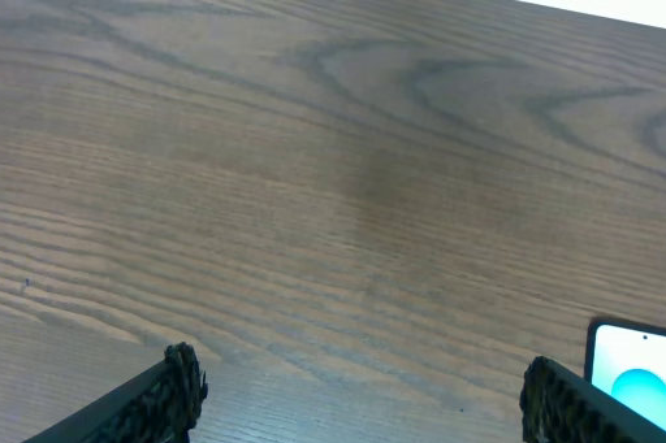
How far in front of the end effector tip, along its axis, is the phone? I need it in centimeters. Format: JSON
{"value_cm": 16.1}
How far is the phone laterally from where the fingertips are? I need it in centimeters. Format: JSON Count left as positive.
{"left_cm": -20.1}
